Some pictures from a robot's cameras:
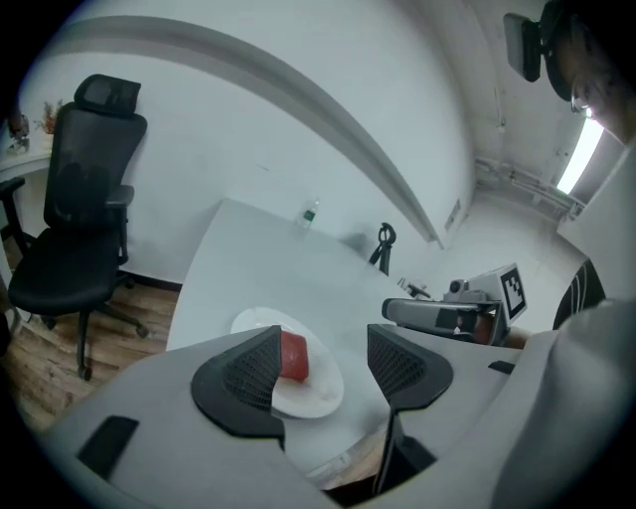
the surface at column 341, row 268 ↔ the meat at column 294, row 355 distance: 48 centimetres.
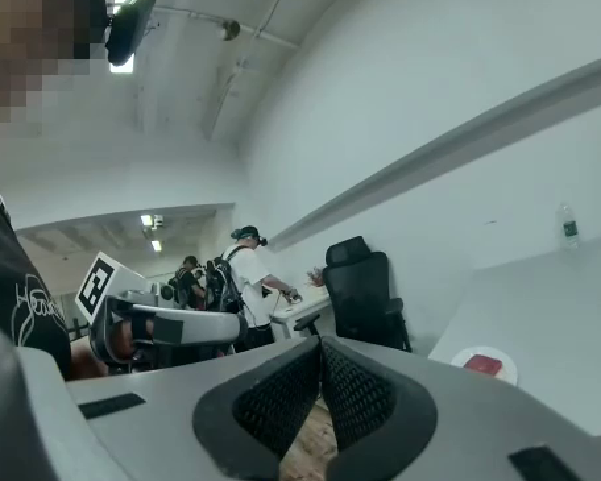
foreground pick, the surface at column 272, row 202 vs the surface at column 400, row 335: The surface at column 400, row 335.
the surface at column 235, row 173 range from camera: 263 centimetres.
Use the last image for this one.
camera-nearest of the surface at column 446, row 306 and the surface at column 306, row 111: The surface at column 446, row 306.
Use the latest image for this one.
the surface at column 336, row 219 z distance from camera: 163 centimetres.
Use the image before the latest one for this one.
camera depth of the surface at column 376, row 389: 18 centimetres.
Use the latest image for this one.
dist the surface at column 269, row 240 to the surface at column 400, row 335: 170 centimetres.
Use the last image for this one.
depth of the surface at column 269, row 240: 234 centimetres.
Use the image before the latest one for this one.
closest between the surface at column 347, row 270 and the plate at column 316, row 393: The plate at column 316, row 393.
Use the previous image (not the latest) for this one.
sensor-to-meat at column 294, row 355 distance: 17 centimetres.
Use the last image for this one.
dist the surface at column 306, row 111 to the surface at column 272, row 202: 98 centimetres.
